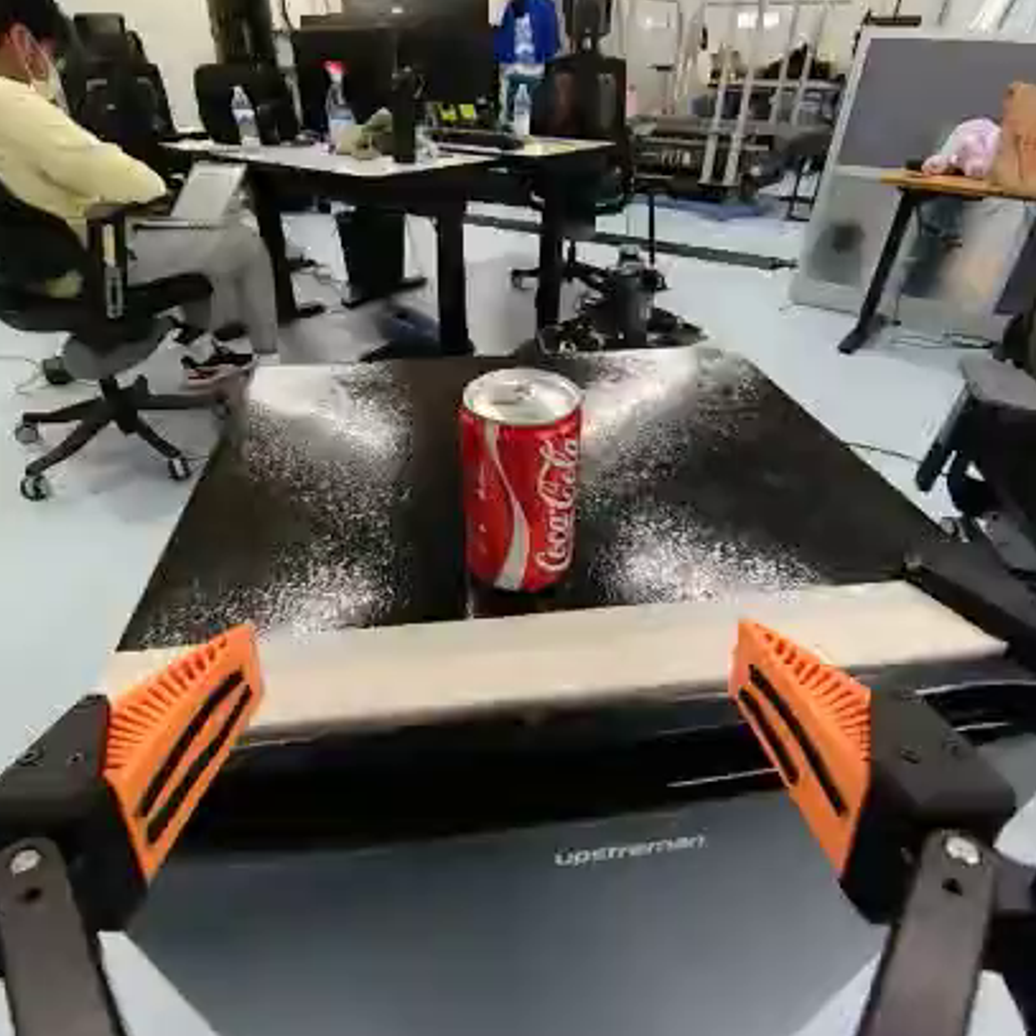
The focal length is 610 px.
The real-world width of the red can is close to 5.4 cm.
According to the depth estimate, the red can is 27.5 cm from the camera.
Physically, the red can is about 11.1 cm in length.
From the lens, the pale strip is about 27.5 cm away.
